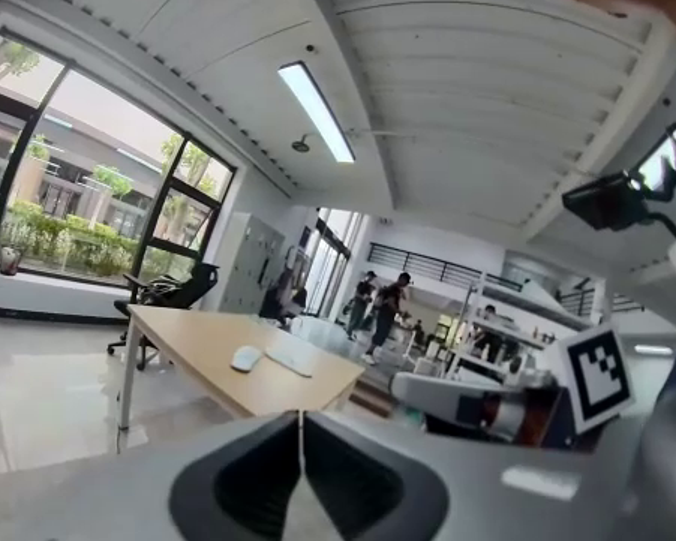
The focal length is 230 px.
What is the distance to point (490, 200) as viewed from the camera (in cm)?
258.6

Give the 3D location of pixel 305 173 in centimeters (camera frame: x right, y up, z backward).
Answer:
(-48.4, 156.6, -347.5)

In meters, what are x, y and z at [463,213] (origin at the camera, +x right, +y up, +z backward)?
(1.788, 0.820, -3.098)

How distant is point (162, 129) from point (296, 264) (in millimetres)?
3030

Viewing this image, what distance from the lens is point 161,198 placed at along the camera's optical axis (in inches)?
85.62

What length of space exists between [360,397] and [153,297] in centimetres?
240.7

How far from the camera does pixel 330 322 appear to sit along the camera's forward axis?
205.45 inches

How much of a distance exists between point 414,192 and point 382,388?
106.62 inches

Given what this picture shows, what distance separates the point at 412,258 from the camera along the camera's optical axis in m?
5.076

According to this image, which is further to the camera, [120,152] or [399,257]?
[399,257]

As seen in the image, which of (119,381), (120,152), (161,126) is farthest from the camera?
(161,126)

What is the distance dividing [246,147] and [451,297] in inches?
181.83

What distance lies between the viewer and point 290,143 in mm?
2742

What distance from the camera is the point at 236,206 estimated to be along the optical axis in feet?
9.970

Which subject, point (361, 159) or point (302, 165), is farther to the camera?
point (302, 165)

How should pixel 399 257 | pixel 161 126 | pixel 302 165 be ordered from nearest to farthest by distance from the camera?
pixel 161 126, pixel 302 165, pixel 399 257

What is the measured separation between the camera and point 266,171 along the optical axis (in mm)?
3267

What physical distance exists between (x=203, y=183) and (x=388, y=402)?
3.802 m

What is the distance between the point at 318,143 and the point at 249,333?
2.427 meters

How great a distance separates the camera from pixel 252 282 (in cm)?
312.2

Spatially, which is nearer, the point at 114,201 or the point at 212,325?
the point at 212,325

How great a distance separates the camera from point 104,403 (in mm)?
744

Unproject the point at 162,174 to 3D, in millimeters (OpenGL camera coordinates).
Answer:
(-2051, 1252, -2142)
